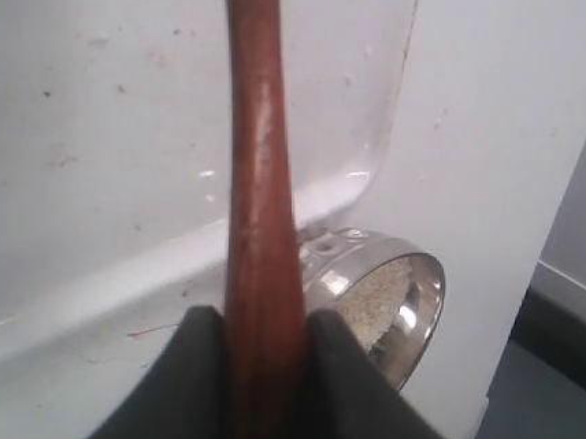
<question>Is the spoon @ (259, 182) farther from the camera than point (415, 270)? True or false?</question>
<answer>False.</answer>
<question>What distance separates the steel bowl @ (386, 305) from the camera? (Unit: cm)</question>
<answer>I'd estimate 38.4 centimetres.</answer>
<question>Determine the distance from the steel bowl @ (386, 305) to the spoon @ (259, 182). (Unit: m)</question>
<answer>Estimated: 0.292 metres.</answer>
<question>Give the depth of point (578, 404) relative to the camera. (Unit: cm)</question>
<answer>The depth is 113.5 centimetres.</answer>
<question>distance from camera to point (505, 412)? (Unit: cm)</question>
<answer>Depth: 118.7 centimetres.</answer>
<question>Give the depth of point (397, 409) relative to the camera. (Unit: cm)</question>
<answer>It's roughly 8.6 centimetres from the lens.</answer>
